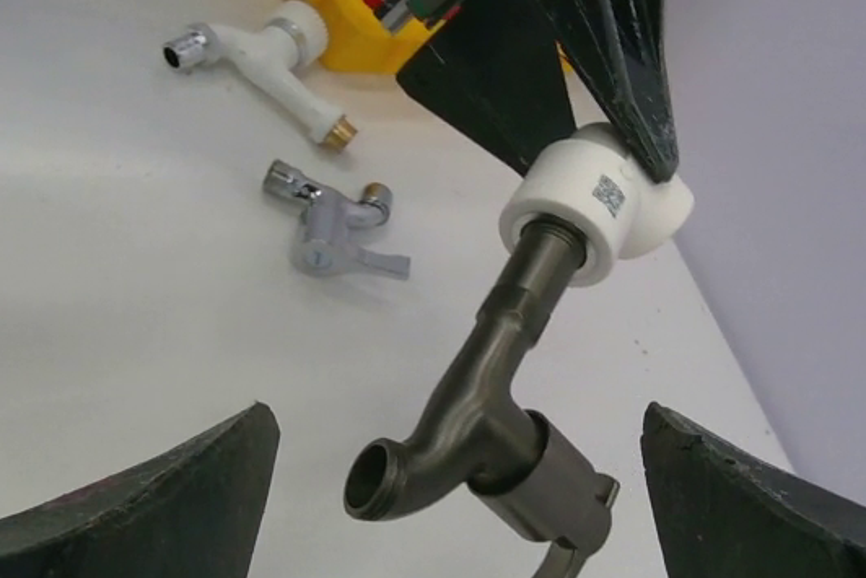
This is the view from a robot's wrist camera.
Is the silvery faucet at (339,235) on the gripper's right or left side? left
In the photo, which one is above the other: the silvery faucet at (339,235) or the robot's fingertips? the silvery faucet at (339,235)
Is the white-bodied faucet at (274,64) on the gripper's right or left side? left
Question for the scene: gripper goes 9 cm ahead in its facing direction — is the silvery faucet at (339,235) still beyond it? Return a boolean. true
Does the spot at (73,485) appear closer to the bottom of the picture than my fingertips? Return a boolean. true
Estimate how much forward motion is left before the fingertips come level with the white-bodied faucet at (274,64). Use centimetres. approximately 30.0 cm
